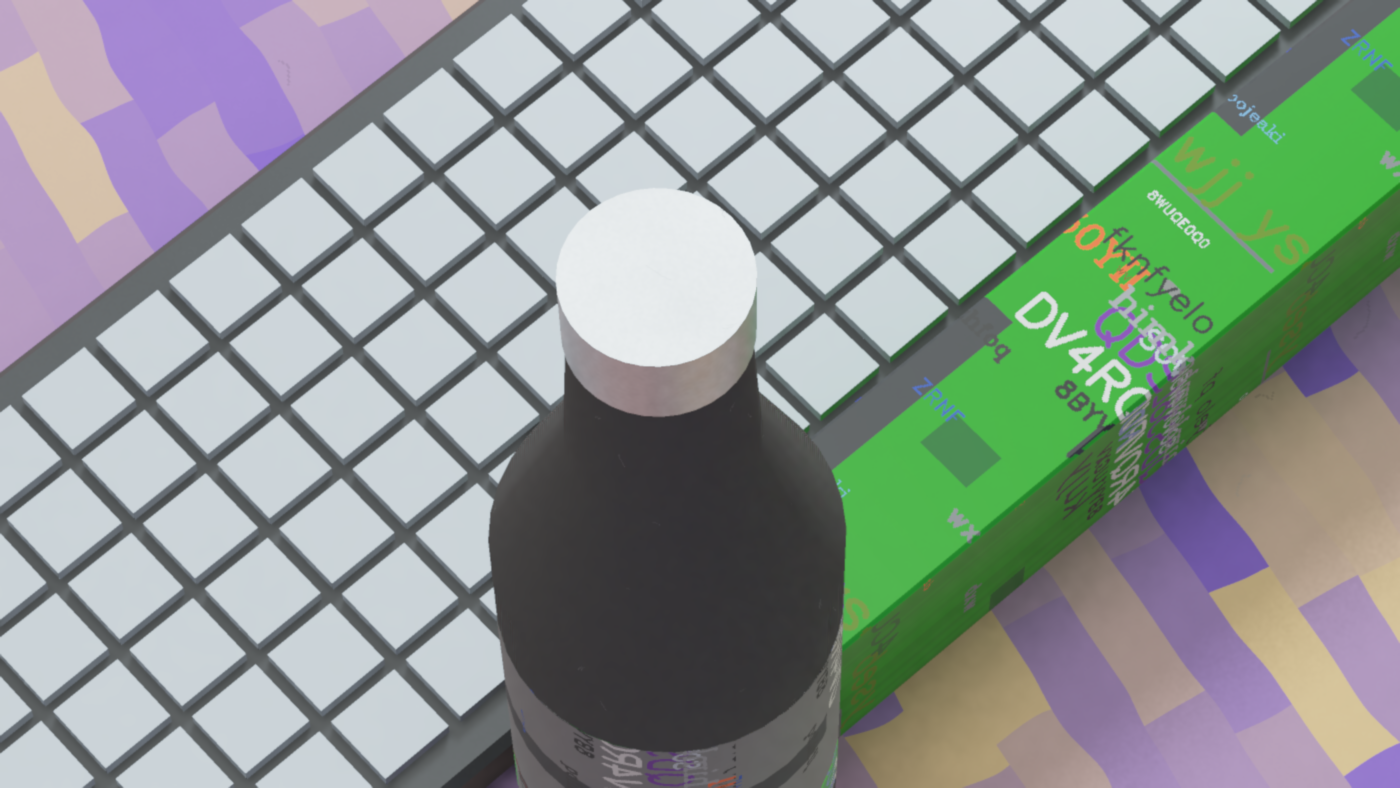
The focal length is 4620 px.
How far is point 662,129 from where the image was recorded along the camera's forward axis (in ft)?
3.099

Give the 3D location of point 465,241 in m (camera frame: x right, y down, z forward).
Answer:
(-0.047, -0.031, 0.934)

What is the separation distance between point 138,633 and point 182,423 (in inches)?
1.76

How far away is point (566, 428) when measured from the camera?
0.726 metres

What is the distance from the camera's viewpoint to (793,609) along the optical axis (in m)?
0.757

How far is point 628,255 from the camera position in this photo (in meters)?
0.690

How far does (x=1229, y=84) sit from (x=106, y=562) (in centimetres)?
25.0

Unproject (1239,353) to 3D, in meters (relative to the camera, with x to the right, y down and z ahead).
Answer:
(0.106, -0.008, 0.909)

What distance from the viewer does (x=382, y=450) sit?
2.996ft

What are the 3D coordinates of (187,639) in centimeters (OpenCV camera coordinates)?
(-9.9, 4.8, 89.6)

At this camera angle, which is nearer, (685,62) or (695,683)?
(695,683)

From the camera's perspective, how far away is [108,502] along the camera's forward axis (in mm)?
912

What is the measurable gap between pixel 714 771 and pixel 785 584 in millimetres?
52

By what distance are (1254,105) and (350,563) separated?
0.656 feet

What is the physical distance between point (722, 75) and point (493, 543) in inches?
8.13

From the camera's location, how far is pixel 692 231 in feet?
2.268

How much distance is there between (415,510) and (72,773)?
85 mm

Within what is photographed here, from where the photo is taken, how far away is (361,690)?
2.933 ft

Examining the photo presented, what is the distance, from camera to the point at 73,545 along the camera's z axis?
35.62 inches
